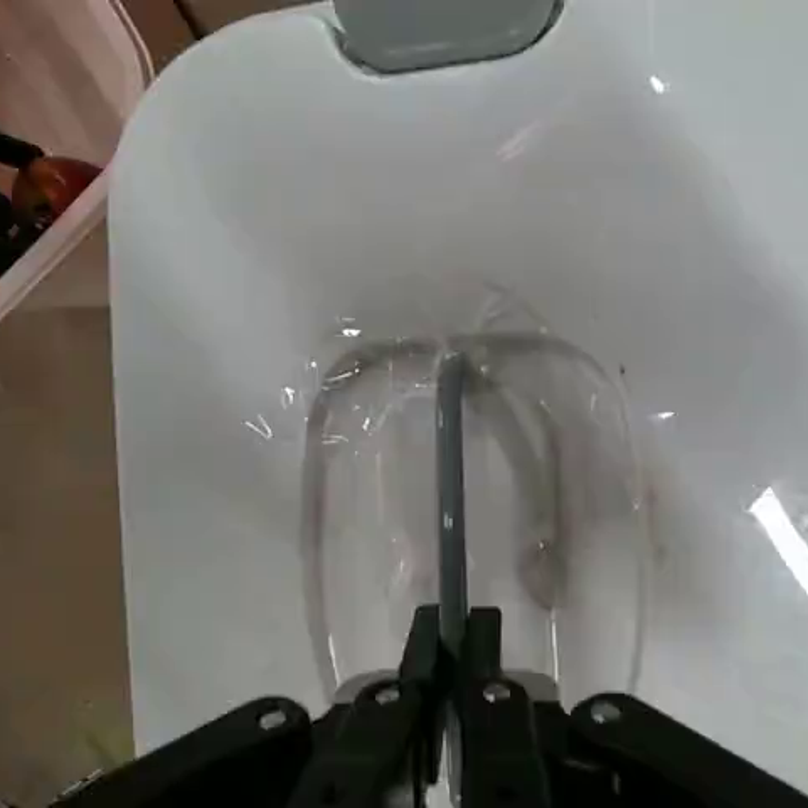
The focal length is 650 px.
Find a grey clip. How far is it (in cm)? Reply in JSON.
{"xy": [445, 26], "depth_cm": 17.5}
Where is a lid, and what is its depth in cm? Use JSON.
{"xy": [768, 339], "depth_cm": 16.7}
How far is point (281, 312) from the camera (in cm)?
19.9
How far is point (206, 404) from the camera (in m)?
0.199
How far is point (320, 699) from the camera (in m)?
0.195
